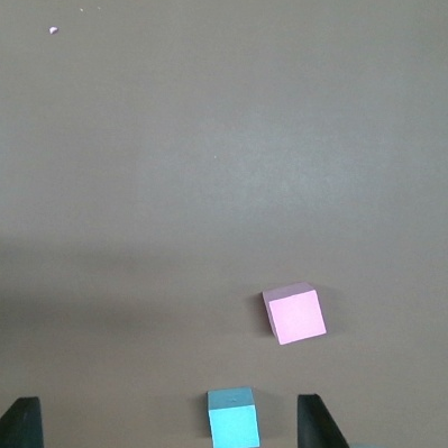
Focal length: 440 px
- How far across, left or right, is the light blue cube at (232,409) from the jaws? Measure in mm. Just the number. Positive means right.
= +59
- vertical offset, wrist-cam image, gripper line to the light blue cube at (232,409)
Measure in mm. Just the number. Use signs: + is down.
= +205
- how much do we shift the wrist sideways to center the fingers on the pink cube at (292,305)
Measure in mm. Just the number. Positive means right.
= +133
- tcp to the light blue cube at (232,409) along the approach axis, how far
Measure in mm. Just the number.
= 385
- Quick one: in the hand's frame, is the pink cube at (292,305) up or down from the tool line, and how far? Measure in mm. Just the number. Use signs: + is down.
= +65
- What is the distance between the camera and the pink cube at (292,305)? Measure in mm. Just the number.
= 553
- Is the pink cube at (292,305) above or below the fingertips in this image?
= above
